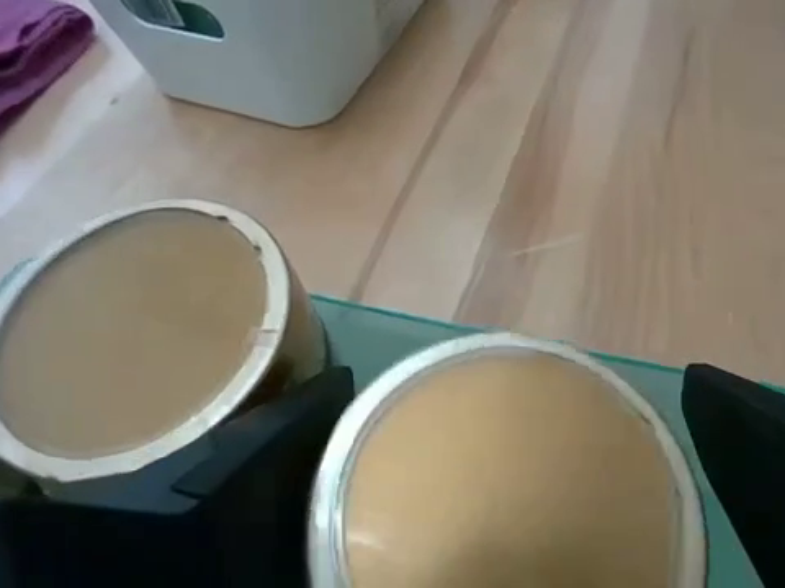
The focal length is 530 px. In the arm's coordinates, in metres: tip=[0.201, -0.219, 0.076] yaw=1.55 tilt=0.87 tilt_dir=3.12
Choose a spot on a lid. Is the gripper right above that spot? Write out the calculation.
Lid: pixel (507, 481)
Going straight down, the gripper lands at: (511, 391)
Error right in the picture ≈ -0.003 m
Error up in the picture ≈ -0.023 m
Picture right, in the arm's axes = (cos(yaw), sin(yaw)) = (cos(1.55), sin(1.55)) = (0.021, 1.000)
Picture up, in the arm's axes = (-sin(yaw), cos(yaw)) = (-1.000, 0.021)
Move = error right × picture right + error up × picture up = -0.003 × (0.021, 1.000) + (-0.023) × (-1.000, 0.021) = (0.023, -0.003) m
New position = tip + move = (0.201, -0.219) + (0.023, -0.003) = (0.224, -0.222) m
Distance to move = √(0.023² + (-0.003)²) = 0.023 m
Lined up (within 0.02 m)? 0.023 ≥ 0.02, so no
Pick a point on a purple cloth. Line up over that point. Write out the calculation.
Purple cloth: pixel (8, 41)
Going straight down, the gripper lands at: (511, 391)
Error right in the picture ≈ -0.275 m
Error up in the picture ≈ 0.244 m
Picture right, in the arm's axes = (cos(yaw), sin(yaw)) = (cos(1.55), sin(1.55)) = (0.021, 1.000)
Picture up, in the arm's axes = (-sin(yaw), cos(yaw)) = (-1.000, 0.021)
Move = error right × picture right + error up × picture up = -0.275 × (0.021, 1.000) + 0.244 × (-1.000, 0.021) = (-0.250, -0.270) m
New position = tip + move = (0.201, -0.219) + (-0.250, -0.270) = (-0.049, -0.489) m
Distance to move = √((-0.250)² + (-0.270)²) = 0.368 m
Already lined up (within 0.02 m)? 0.368 ≥ 0.02, so no
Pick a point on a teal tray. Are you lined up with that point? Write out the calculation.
Teal tray: pixel (376, 335)
Going straight down, the gripper lands at: (511, 391)
Error right in the picture ≈ -0.046 m
Error up in the picture ≈ 0.060 m
Picture right, in the arm's axes = (cos(yaw), sin(yaw)) = (cos(1.55), sin(1.55)) = (0.021, 1.000)
Picture up, in the arm's axes = (-sin(yaw), cos(yaw)) = (-1.000, 0.021)
Move = error right × picture right + error up × picture up = -0.046 × (0.021, 1.000) + 0.060 × (-1.000, 0.021) = (-0.061, -0.045) m
New position = tip + move = (0.201, -0.219) + (-0.061, -0.045) = (0.140, -0.264) m
Distance to move = √((-0.061)² + (-0.045)²) = 0.076 m
Lined up (within 0.02 m)? 0.076 ≥ 0.02, so no
